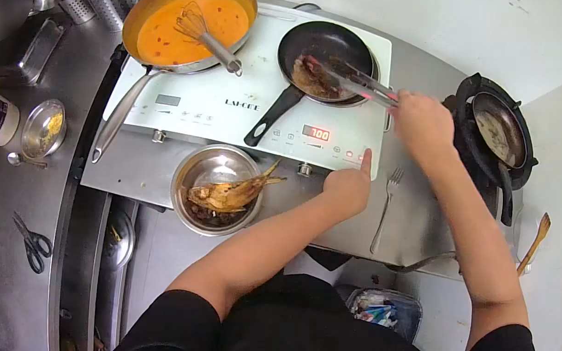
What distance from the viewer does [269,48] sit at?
1.917 ft

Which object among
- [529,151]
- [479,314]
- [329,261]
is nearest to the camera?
[479,314]

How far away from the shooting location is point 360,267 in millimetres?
1361

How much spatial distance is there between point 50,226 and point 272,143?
0.599 meters

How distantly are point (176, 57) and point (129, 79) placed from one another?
0.377 feet

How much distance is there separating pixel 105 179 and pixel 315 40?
557 mm

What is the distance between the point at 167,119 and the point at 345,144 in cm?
35.8

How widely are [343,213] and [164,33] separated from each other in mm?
526

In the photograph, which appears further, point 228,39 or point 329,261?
point 329,261

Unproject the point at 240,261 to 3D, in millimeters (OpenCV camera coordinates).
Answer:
(-47, 98, 312)

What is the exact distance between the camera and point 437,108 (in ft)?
1.032

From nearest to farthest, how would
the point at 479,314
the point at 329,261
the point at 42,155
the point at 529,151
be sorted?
1. the point at 479,314
2. the point at 529,151
3. the point at 42,155
4. the point at 329,261

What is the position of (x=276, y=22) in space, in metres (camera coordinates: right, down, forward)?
(-0.010, -0.367, 0.604)

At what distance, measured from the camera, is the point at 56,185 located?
22.46 inches

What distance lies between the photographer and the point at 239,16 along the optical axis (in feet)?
1.823

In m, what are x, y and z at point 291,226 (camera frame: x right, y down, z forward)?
(0.013, 0.066, 0.363)

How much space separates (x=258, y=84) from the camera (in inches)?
22.15

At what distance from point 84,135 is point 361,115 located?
2.233ft

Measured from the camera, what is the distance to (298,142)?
54.5 centimetres

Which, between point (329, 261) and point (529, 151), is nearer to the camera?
point (529, 151)

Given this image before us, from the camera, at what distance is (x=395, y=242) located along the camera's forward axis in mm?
660

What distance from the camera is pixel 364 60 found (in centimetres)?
60.0

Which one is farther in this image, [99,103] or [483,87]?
[99,103]
